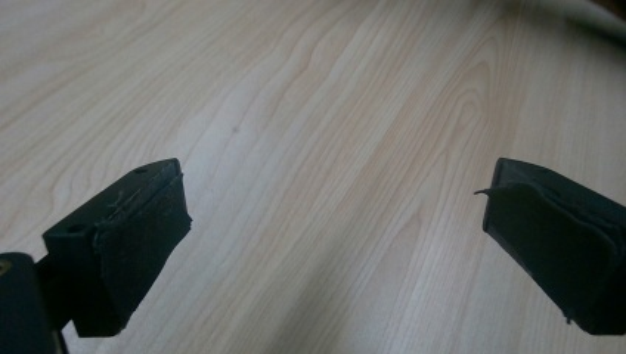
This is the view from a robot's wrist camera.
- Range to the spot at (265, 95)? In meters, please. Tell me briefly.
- In camera coordinates, the spot at (265, 95) has a depth of 0.203 m.
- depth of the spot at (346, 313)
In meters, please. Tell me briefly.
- The spot at (346, 313) lies at roughly 0.145 m from the camera.
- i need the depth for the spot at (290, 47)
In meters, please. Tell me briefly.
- The range from the camera to the spot at (290, 47) is 0.228 m.
